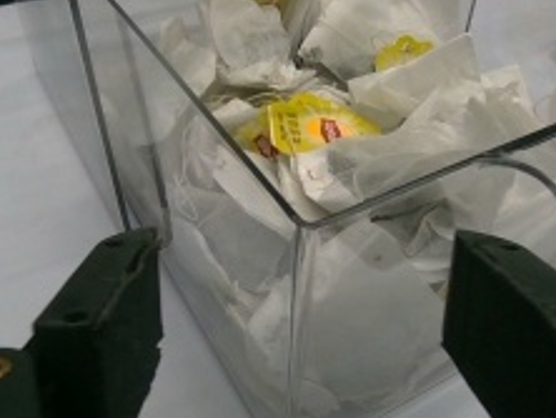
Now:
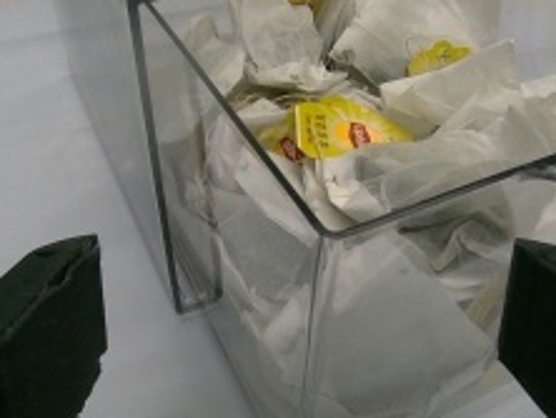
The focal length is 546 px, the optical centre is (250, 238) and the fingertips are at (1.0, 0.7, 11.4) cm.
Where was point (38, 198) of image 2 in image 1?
[10, 183]
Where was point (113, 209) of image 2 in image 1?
[83, 193]
